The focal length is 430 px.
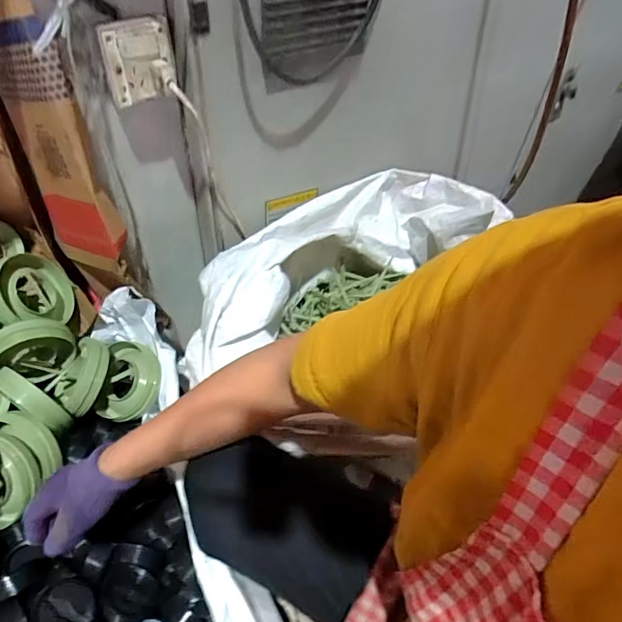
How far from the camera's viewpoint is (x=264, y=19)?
0.551m

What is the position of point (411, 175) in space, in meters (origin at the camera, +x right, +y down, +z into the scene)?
(0.166, -0.231, 0.833)

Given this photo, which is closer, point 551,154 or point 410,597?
point 410,597

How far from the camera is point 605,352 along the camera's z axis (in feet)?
0.623

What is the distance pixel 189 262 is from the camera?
823mm

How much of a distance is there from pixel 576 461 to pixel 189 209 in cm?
68.1

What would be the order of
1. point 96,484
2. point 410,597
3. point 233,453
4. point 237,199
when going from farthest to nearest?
1. point 237,199
2. point 233,453
3. point 96,484
4. point 410,597

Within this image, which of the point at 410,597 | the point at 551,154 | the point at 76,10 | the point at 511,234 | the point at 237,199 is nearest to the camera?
the point at 511,234

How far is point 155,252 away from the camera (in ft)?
2.564

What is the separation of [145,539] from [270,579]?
226 millimetres

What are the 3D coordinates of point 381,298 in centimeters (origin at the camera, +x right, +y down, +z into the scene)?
(4.7, -0.6, 32.2)

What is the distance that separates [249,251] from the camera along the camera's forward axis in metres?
0.613

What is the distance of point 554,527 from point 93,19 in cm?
64.0

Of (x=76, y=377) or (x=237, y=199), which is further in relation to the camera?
(x=237, y=199)

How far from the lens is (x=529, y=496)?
0.212 m

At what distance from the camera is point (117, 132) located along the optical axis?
60.3 centimetres

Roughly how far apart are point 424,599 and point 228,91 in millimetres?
611

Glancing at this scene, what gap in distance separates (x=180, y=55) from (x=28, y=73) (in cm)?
19.0

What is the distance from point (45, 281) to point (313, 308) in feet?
1.485

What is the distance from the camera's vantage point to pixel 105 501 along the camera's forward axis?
0.365 m

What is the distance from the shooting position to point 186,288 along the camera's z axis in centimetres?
86.0

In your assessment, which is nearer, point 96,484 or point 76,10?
point 96,484

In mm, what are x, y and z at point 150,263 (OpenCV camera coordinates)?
(-310, -87, 794)
